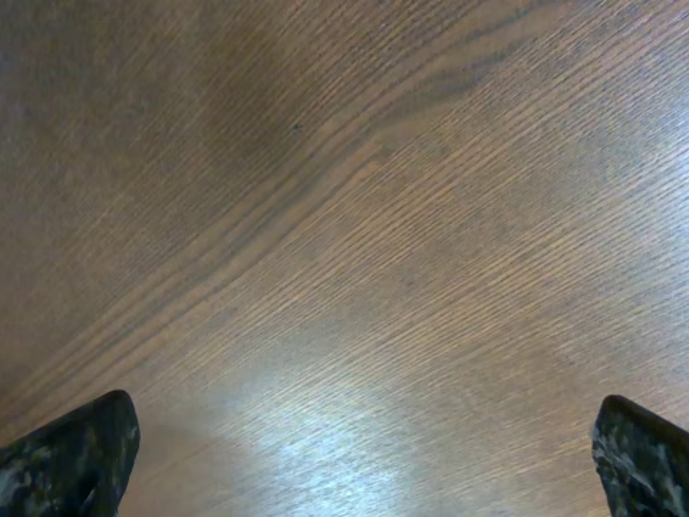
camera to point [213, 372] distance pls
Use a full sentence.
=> The z-distance from the camera to point [213, 372] is 27.3 centimetres.
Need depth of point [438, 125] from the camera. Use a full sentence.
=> The camera sees point [438, 125] at a depth of 18.8 centimetres.
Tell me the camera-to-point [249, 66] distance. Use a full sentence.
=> From where the picture was taken, point [249, 66] is about 19.7 centimetres away.
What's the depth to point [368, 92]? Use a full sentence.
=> Point [368, 92] is at a depth of 19.0 centimetres.
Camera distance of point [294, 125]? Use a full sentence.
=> The distance between the lens and point [294, 125] is 20.3 centimetres.
